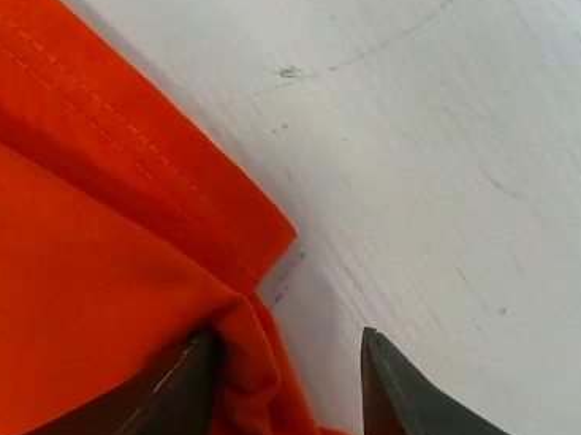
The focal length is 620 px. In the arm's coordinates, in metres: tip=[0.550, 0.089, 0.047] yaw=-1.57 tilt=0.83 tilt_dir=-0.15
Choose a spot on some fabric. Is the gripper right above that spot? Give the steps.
Fabric: at (22, 220)
Going straight down, the gripper lands at: (282, 337)
Error right in the picture ≈ -0.060 m
Error up in the picture ≈ 0.030 m
Picture right, in the arm's axes = (cos(yaw), sin(yaw)) = (cos(-1.57), sin(-1.57)) = (0.001, -1.000)
Picture up, in the arm's axes = (-sin(yaw), cos(yaw)) = (1.000, 0.001)
Move = error right × picture right + error up × picture up = -0.060 × (0.001, -1.000) + 0.030 × (1.000, 0.001) = (0.030, 0.060) m
Goal = tip + move = (0.550, 0.089) + (0.030, 0.060) = (0.580, 0.149) m
Length of the move = √(0.030² + 0.060²) = 0.067 m
Lined up (within 0.02 m)? 0.067 ≥ 0.02, so no
